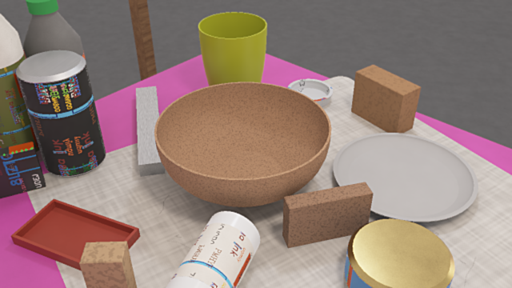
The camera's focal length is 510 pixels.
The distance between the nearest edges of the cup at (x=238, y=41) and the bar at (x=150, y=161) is 68 millimetres.
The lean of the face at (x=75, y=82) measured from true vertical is 0°.
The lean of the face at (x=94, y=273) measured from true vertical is 0°.
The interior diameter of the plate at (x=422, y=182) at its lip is 138 millimetres.
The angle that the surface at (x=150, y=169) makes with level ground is 90°.
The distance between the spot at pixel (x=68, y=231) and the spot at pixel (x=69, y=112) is 117 millimetres.
